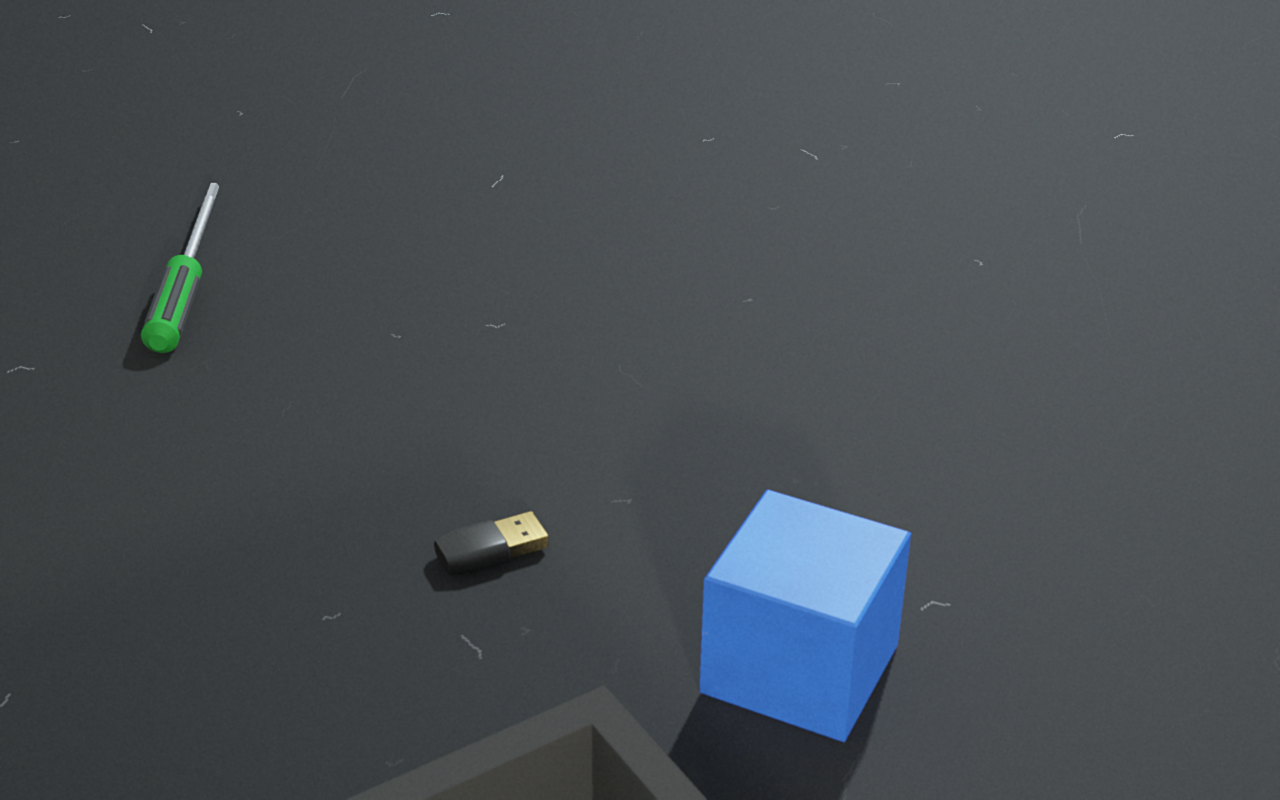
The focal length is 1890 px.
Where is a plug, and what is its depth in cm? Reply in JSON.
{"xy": [489, 543], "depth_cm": 52.0}
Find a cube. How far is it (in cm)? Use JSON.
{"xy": [803, 613], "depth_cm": 45.2}
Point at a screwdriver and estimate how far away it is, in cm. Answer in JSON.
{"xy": [177, 289], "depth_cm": 61.6}
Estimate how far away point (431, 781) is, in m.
0.36
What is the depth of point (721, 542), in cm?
53.3
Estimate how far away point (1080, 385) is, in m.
0.60
